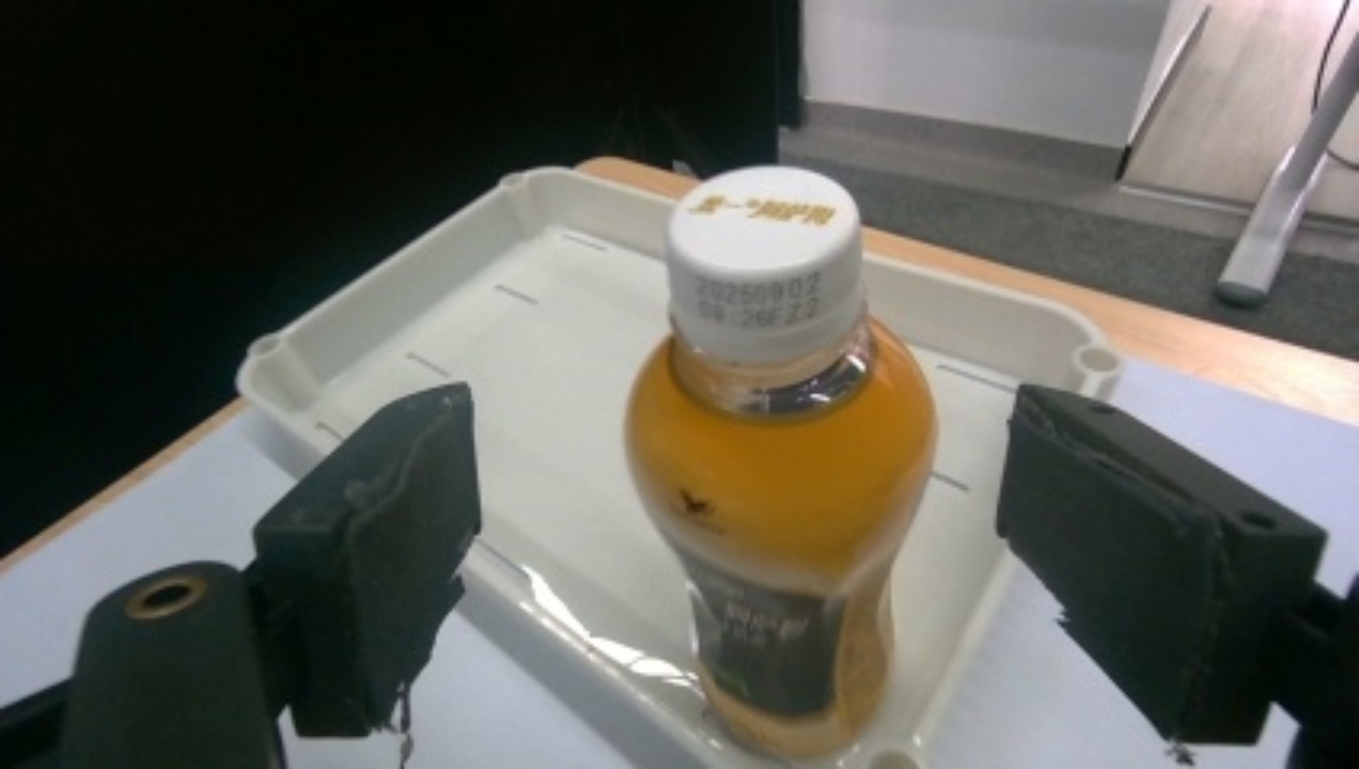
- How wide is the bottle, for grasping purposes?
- approx. 5.5 centimetres
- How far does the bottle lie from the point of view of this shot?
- approx. 11.4 centimetres
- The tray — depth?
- approx. 37.8 centimetres
